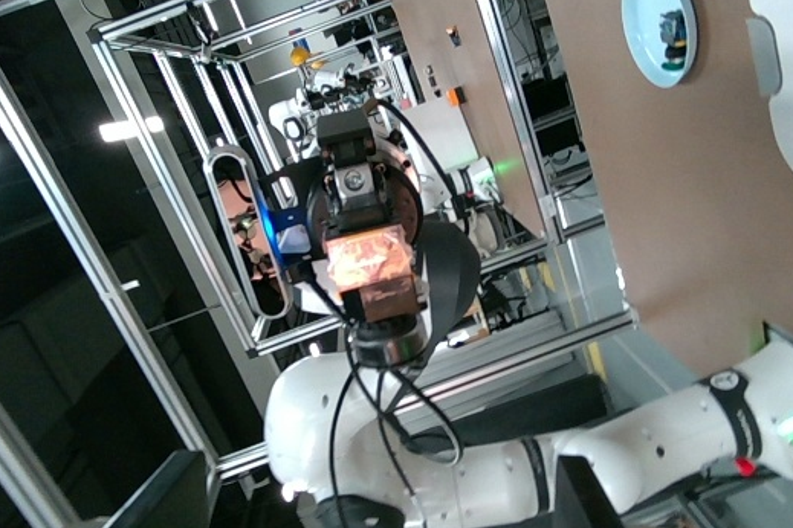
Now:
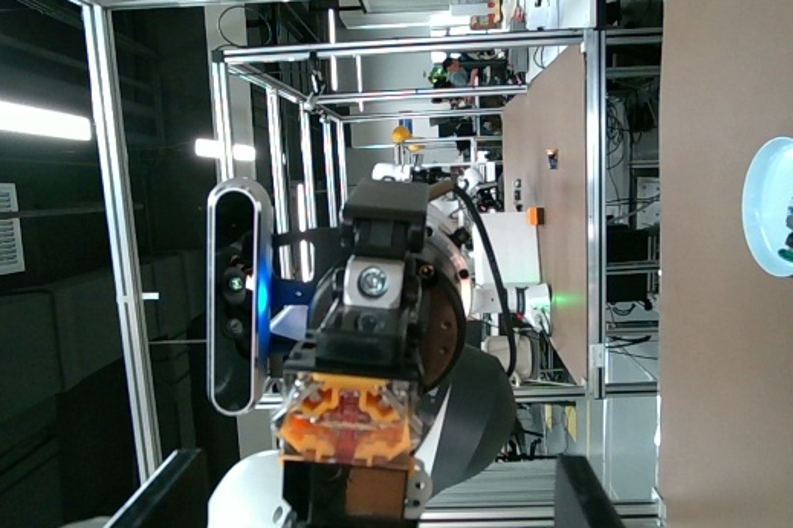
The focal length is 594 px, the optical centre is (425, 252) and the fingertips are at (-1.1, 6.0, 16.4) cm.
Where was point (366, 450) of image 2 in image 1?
[385, 272]
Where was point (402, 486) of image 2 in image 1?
[415, 289]
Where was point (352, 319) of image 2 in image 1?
[349, 205]
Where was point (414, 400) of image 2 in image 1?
[403, 237]
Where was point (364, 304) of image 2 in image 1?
[353, 194]
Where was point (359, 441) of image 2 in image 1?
[380, 268]
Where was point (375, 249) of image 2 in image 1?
[346, 160]
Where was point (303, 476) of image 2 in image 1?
[356, 298]
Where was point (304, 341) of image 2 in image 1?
[329, 229]
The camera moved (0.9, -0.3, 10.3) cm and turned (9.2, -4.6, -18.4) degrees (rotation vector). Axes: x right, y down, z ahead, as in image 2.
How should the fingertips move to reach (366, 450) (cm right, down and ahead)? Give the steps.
In image 1: (385, 272)
Lens distortion: small
Without the rotation = (385, 272) rotated by (-9.2, 4.6, 18.4) degrees = (412, 361)
Shift in y = 361 − 450 = -89 px
Pixels from centre = 361 − 252 = 109 px
Depth = (focal length × move down − pixels from centre × move ahead) ÷ shift = (594 × (-0.3) − 109 × 10.3) ÷ (-89) = (-178.2 − 1122.7) ÷ (-89) = -1300.9 ÷ (-89) = 14.6 cm
Right of the camera = (x − centre x) × depth ÷ focal length = (366 − 425) × 14.6 ÷ 594 = -1.5 cm
Down from the camera = (y − centre y) × depth ÷ focal length = (450 − 252) × 14.6 ÷ 594 = 4.9 cm
From the fingertips = (right, down, depth) − fingertips = (-1.5, 4.9, 14.6) − (-1.1, 6.0, 16.4) = (-0.4, -1.1, -1.8) cm
If I closed now, would that point be between the fingertips? maybe
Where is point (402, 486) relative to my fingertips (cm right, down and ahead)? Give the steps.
In image 1: (415, 289)
Lens distortion: small
Without the rotation = (415, 289) rotated by (-9.2, 4.6, 18.4) degrees = (435, 388)
Shift in y = 388 − 486 = -98 px
Pixels from centre = 388 − 252 = 136 px
Depth = (focal length × move down − pixels from centre × move ahead) ÷ shift = (594 × (-0.3) − 136 × 10.3) ÷ (-98) = (-178.2 − 1400.8) ÷ (-98) = -1579 ÷ (-98) = 16.1 cm
Right of the camera = (x − centre x) × depth ÷ focal length = (402 − 425) × 16.1 ÷ 594 = -0.6 cm
Down from the camera = (y − centre y) × depth ÷ focal length = (486 − 252) × 16.1 ÷ 594 = 6.3 cm
From the fingertips = (right, down, depth) − fingertips = (-0.6, 6.3, 16.1) − (-1.1, 6.0, 16.4) = (0.5, 0.3, -0.3) cm
If I closed now, would that point be between the fingertips? yes
